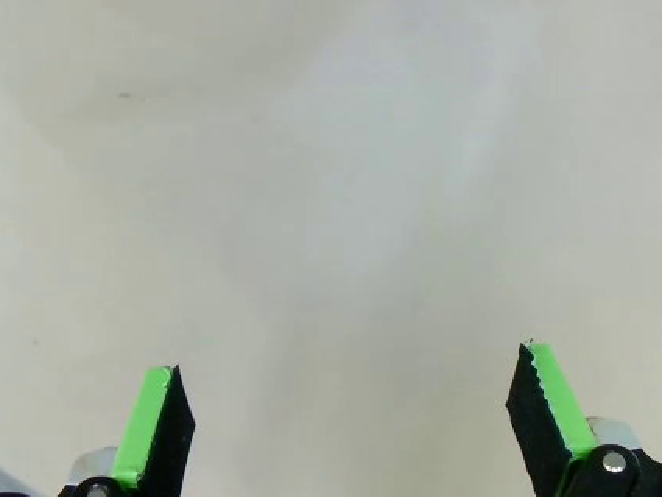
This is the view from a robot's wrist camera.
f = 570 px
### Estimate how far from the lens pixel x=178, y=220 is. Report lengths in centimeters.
35.7 cm

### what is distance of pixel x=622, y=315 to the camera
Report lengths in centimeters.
31.8 cm

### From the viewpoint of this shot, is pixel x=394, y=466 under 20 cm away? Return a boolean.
false

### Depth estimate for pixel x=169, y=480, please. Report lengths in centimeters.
11.7 cm

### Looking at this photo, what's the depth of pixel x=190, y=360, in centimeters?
36.3 cm

